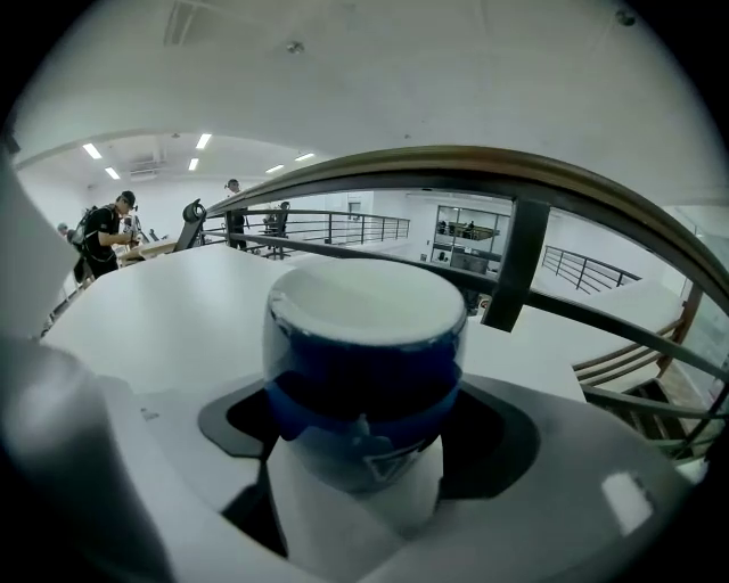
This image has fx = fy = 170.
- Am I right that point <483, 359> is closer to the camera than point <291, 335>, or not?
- no
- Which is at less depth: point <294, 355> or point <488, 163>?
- point <294, 355>
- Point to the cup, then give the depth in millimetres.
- <366, 375>, 62 mm
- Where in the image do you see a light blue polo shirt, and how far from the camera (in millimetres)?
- I can't tell, because I don't see any light blue polo shirt.
